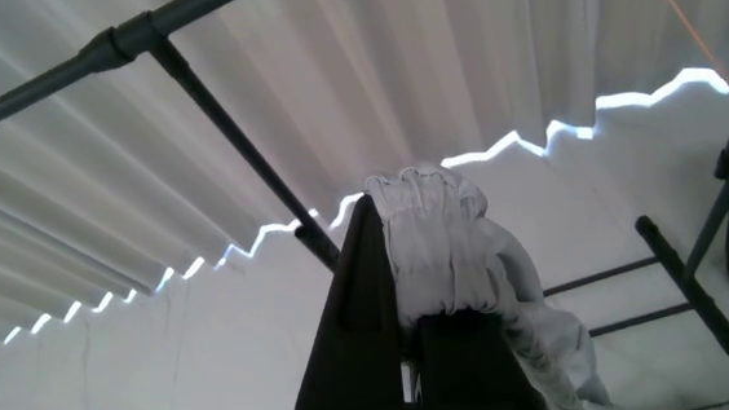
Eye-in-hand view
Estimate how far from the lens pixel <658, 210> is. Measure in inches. Around 48.7 in.
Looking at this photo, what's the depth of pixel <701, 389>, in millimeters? Around 984 mm.
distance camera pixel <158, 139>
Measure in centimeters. Around 129.8 cm.
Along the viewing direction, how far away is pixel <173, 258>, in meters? Around 1.708 m.
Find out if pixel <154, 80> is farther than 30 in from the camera Yes.
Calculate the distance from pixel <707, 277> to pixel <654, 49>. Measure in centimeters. Around 70.5 cm.
